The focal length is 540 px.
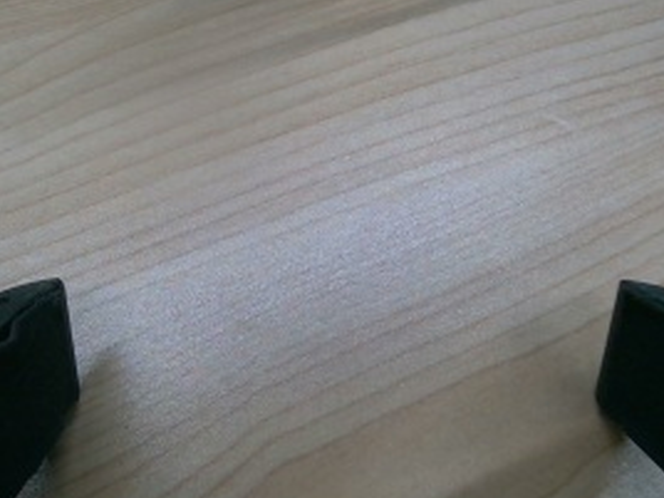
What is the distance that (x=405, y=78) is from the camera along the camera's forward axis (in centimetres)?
13.5

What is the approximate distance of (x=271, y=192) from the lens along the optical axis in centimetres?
11.6

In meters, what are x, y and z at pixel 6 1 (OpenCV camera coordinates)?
(-0.088, -0.067, 0.138)

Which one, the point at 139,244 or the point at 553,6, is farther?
the point at 553,6

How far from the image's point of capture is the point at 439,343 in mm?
103

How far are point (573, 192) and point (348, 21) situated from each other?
0.232ft

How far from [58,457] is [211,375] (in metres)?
0.029

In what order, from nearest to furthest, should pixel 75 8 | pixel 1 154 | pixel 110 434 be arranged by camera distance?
1. pixel 110 434
2. pixel 1 154
3. pixel 75 8

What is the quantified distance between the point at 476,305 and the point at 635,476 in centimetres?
3.8

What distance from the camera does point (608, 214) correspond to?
12.0 centimetres

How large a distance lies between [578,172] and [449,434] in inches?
2.64

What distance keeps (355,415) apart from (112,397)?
4.3 cm

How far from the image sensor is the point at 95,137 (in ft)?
0.391

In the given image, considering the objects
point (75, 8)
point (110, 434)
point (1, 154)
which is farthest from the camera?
point (75, 8)

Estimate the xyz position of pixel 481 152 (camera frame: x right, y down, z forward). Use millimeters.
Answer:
(33, -22, 126)

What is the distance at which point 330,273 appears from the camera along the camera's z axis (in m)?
0.108

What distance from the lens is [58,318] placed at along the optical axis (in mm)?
77

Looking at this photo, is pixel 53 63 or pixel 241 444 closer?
pixel 241 444

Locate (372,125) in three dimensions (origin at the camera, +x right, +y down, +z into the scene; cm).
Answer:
(0.9, -2.9, 12.7)

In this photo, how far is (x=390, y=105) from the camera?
0.130m

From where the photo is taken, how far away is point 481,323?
0.346 ft

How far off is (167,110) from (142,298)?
0.048 m
